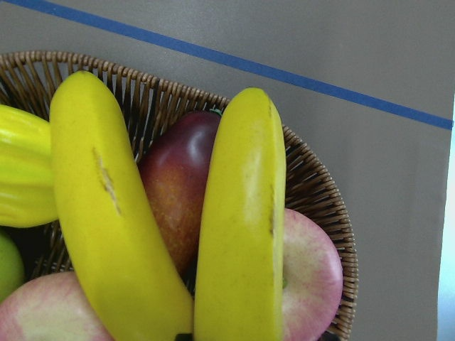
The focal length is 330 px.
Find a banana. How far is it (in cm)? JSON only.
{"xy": [239, 275], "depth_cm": 14.1}
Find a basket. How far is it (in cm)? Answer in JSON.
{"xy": [152, 101], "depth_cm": 22.5}
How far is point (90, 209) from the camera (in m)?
0.147
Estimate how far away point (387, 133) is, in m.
0.295
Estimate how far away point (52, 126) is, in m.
0.169
